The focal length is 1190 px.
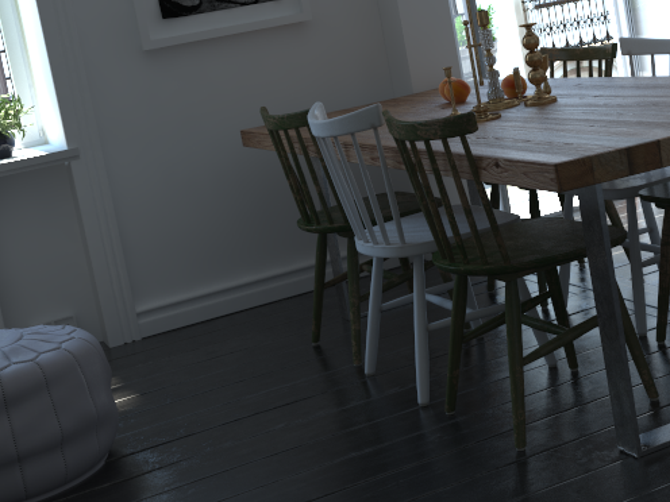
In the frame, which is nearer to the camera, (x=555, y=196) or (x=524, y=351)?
(x=524, y=351)

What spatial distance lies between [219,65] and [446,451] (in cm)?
217

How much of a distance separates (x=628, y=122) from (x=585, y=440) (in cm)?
77

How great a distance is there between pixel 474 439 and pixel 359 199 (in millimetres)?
730

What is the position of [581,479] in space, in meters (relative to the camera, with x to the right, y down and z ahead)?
(0.54, 0.50, 2.65)

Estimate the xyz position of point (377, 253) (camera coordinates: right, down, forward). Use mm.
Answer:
(119, 4, 3320)

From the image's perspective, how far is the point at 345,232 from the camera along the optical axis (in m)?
3.74

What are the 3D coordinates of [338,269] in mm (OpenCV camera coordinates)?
(13, 63, 4270)

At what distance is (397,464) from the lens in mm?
2933

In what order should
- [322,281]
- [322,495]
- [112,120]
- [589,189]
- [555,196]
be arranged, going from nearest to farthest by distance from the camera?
[589,189] → [322,495] → [322,281] → [112,120] → [555,196]

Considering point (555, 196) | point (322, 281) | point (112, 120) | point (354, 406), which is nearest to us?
point (354, 406)

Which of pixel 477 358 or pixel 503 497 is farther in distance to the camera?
pixel 477 358

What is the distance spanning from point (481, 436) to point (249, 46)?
2.18 metres

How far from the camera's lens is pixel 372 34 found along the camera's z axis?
4822 mm

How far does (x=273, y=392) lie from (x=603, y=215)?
4.65ft

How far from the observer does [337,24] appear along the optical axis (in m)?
4.76

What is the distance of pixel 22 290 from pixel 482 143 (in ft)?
7.52

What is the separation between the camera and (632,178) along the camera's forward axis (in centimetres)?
357

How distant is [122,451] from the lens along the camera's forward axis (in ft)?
11.2

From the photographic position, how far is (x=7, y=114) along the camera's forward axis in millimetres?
4479

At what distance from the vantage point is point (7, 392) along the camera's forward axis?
10.1 feet

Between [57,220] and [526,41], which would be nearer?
[526,41]

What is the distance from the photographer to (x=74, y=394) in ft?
10.4
